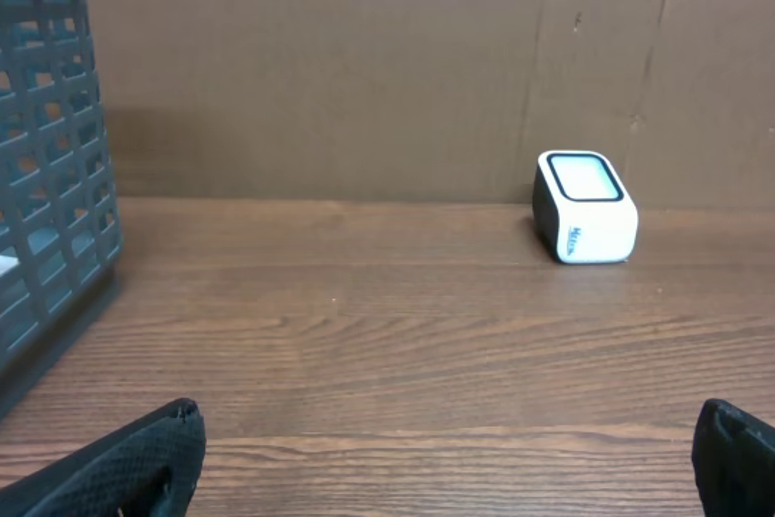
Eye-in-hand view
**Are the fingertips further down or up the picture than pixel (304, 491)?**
Up

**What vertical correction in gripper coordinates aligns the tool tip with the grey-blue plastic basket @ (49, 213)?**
Down 3.3 centimetres

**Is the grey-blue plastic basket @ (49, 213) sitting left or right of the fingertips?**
Left

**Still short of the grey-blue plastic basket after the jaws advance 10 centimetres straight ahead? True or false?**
True

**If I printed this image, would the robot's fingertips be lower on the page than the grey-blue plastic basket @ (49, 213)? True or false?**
True

